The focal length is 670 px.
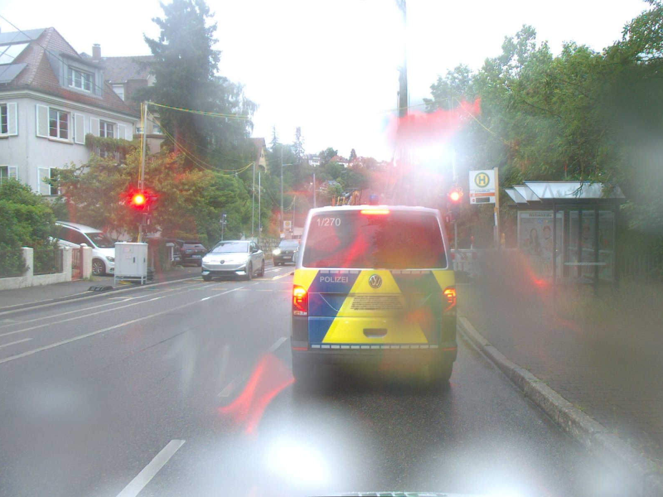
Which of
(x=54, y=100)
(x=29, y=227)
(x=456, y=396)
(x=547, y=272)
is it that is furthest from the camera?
(x=54, y=100)

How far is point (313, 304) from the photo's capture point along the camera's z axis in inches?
274

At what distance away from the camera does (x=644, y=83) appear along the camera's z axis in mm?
13756

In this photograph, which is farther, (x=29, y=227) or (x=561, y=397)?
(x=29, y=227)

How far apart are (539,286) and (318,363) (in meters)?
15.4

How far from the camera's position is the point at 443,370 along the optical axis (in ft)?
23.9

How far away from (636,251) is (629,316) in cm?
1136

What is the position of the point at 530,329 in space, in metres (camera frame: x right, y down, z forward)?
(3.39, 1.32, 11.28)

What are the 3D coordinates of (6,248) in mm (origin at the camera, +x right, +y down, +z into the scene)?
(-9159, -12, 19281)

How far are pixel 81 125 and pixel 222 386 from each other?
111 feet

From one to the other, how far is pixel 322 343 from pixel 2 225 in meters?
15.3

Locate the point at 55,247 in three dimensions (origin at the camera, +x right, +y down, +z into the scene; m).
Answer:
(-9.01, -0.02, 22.27)

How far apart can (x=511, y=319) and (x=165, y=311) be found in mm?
7464

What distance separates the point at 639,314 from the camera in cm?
1143

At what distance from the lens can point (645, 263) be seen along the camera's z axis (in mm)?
22388

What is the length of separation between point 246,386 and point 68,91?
3362 cm

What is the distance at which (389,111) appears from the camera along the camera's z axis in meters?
22.7

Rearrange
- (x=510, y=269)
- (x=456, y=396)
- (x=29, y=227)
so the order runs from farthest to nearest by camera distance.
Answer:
(x=510, y=269), (x=29, y=227), (x=456, y=396)

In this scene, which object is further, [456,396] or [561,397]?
[456,396]

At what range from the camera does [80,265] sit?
26978mm

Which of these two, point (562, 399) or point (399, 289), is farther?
point (399, 289)

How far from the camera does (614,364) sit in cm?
787

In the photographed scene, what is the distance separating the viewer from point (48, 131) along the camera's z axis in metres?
35.3
